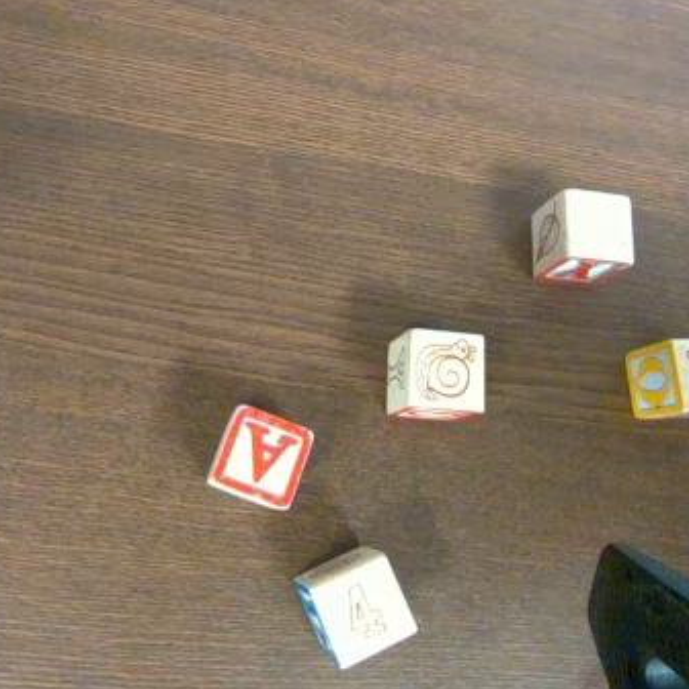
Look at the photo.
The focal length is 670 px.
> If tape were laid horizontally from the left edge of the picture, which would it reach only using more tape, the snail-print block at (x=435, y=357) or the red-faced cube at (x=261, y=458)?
the snail-print block
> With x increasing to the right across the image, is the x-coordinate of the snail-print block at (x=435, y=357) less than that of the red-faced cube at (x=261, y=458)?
no
